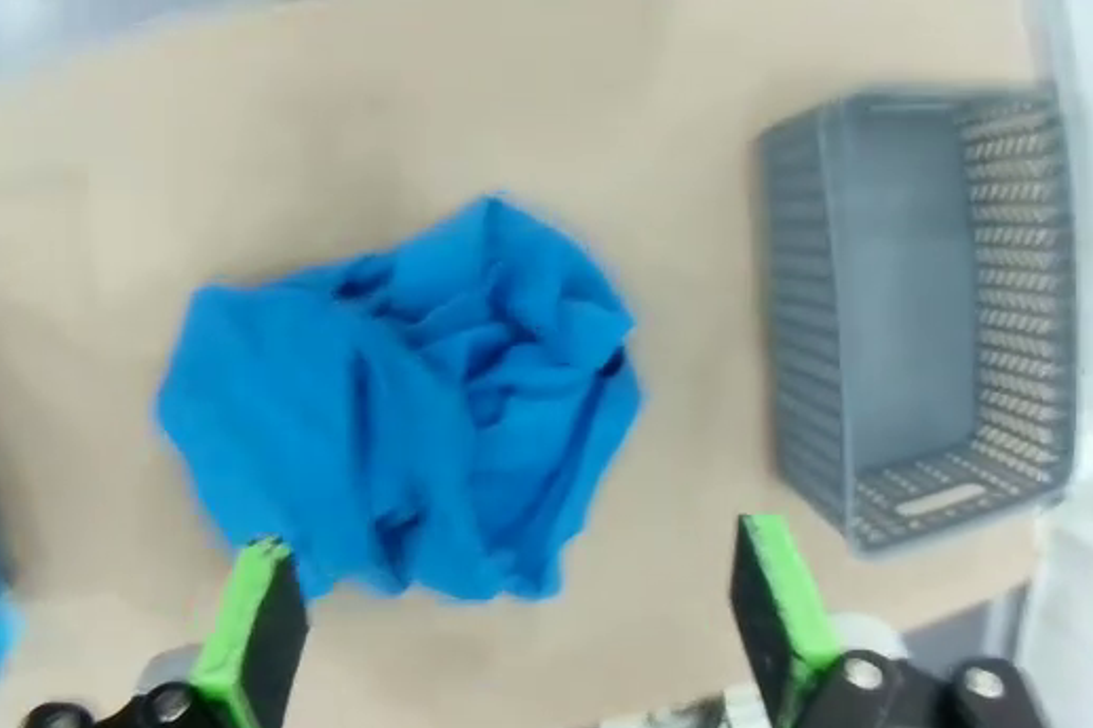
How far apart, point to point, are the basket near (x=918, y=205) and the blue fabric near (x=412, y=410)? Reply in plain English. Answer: My estimate is 434 mm.
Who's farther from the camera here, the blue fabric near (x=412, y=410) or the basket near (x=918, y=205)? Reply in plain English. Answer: The basket is further.
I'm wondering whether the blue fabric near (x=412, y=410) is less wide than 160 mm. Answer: no
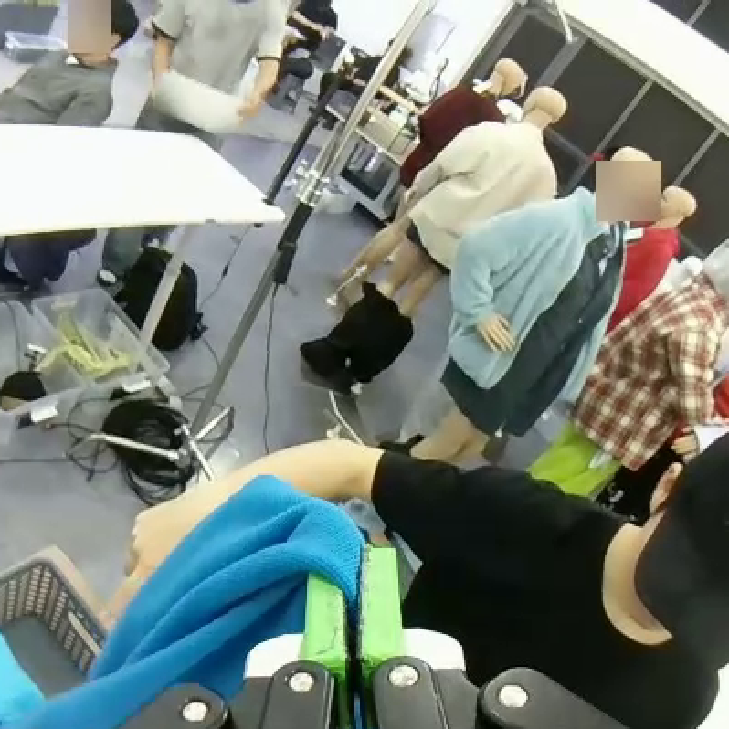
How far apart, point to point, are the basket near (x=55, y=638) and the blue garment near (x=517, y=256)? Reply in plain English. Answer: My estimate is 1538 mm.
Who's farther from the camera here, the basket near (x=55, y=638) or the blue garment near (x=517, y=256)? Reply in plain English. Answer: The blue garment is further.
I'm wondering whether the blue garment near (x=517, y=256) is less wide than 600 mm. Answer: yes
